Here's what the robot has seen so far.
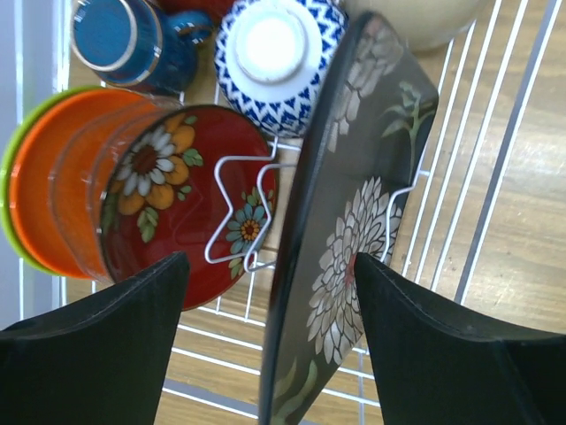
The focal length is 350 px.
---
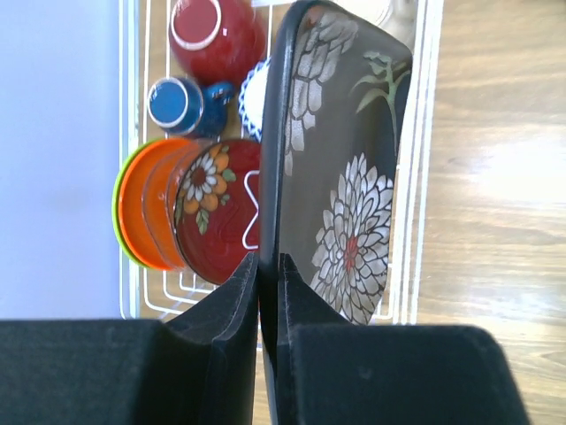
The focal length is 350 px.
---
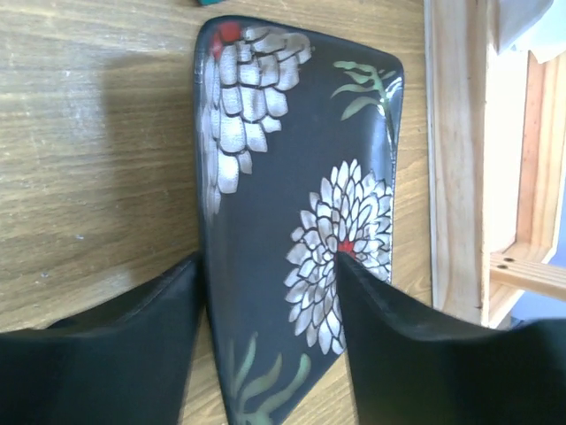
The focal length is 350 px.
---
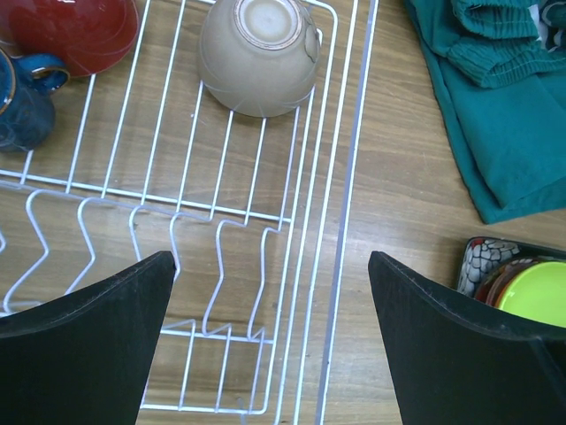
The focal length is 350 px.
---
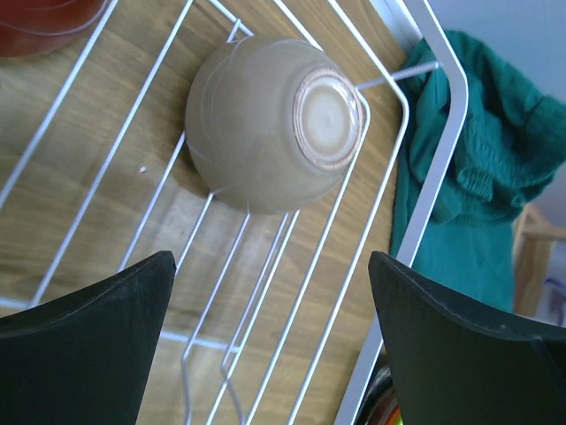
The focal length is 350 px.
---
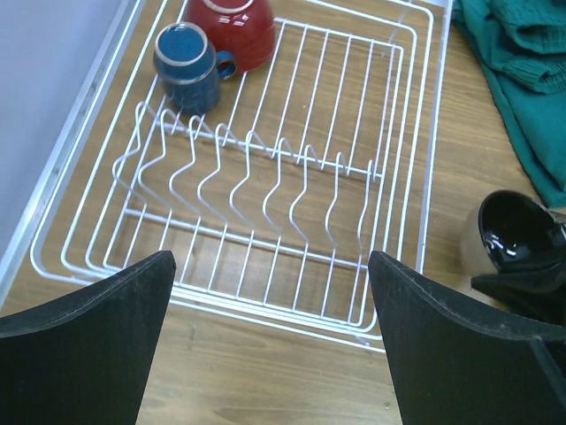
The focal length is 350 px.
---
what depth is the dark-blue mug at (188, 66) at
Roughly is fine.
34 centimeters

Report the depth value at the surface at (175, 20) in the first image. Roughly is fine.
25 centimeters

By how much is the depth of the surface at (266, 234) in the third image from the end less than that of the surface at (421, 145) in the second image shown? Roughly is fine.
6 centimeters

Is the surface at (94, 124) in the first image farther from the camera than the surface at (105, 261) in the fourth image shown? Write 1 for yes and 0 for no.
0

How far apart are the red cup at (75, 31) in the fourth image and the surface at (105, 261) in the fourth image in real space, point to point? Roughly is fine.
18 centimeters

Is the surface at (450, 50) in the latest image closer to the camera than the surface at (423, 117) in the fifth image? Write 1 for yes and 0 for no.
0

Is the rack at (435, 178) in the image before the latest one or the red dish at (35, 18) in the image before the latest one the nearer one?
the red dish

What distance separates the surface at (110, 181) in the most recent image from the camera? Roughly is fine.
40 centimeters

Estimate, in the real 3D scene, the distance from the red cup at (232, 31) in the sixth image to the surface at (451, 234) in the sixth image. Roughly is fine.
35 centimeters

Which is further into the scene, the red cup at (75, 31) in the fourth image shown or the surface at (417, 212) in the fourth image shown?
the surface at (417, 212) in the fourth image shown

